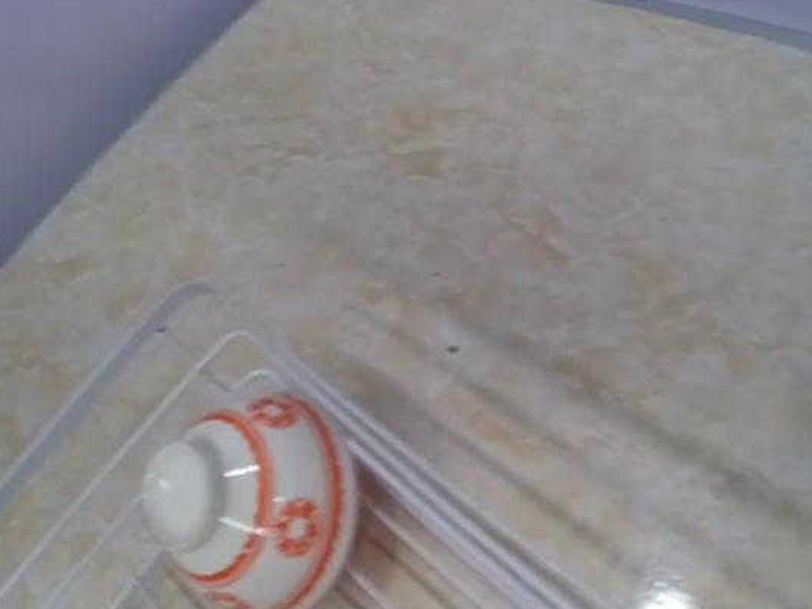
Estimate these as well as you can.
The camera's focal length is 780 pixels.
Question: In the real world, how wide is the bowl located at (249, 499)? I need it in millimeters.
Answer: Maybe 95 mm.

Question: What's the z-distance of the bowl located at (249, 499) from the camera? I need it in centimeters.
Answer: 33.0 cm or so.

